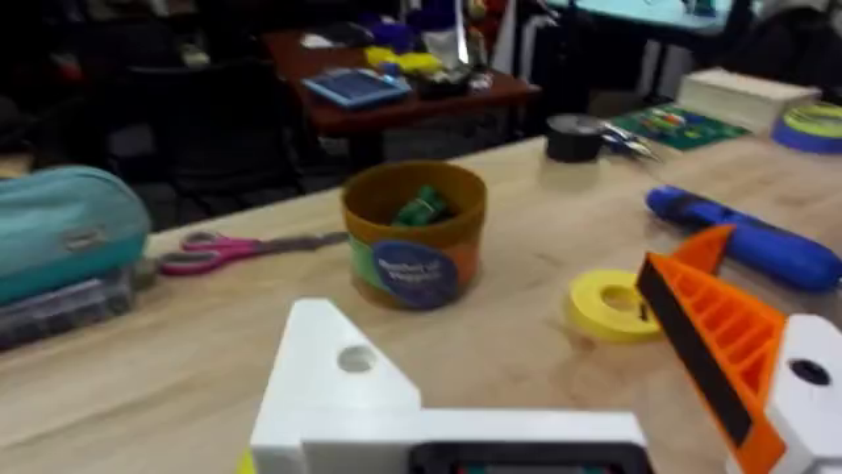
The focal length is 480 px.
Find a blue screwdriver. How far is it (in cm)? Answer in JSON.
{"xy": [782, 254], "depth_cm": 44.9}
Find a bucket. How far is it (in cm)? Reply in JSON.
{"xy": [413, 262], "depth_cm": 40.6}
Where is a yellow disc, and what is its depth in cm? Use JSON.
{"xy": [609, 314], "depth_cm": 41.5}
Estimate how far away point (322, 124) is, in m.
1.272
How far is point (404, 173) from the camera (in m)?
0.504
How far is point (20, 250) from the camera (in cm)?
41.8
